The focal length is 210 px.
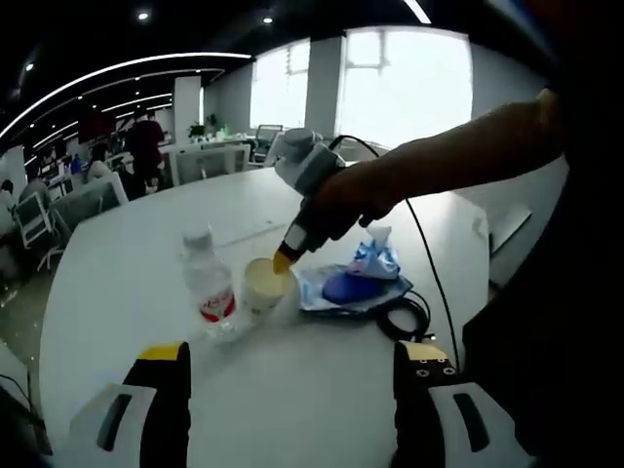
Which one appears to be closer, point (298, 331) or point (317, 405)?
point (317, 405)

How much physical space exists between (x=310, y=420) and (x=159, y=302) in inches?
12.87

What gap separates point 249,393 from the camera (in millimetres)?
209

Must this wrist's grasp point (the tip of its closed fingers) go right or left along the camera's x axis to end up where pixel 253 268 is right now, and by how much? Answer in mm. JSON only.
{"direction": "left", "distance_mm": 63}

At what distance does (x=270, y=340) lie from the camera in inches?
10.92

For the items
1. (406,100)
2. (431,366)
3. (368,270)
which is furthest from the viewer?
(406,100)

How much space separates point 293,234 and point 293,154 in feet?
0.29

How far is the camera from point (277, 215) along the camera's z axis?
22.52 inches

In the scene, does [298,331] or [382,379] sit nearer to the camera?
[382,379]

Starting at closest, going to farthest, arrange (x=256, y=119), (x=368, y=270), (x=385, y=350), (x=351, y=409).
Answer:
(x=351, y=409) → (x=385, y=350) → (x=368, y=270) → (x=256, y=119)

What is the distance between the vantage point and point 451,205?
911mm

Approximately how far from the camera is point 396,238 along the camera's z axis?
547 mm

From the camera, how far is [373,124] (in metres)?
2.29

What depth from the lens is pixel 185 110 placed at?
366.2 centimetres

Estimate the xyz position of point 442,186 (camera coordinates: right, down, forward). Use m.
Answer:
(0.138, -0.060, 0.172)

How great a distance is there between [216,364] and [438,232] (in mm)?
732

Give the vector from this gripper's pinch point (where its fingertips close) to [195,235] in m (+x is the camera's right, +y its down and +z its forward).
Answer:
(-0.099, -0.060, 0.046)

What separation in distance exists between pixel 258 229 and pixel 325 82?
3.07m

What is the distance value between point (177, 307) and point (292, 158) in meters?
0.31

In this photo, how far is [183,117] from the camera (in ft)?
12.20

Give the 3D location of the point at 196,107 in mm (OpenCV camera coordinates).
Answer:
(-2767, -3464, 3792)

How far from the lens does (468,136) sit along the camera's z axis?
0.453 ft

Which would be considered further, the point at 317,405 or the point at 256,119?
the point at 256,119

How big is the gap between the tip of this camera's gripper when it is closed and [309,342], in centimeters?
17.9

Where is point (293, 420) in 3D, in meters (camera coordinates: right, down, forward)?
(-0.015, 0.212, 0.183)

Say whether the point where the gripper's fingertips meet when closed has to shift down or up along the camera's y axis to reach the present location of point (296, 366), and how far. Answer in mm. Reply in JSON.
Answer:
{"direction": "down", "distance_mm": 114}

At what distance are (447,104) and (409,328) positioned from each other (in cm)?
240.6
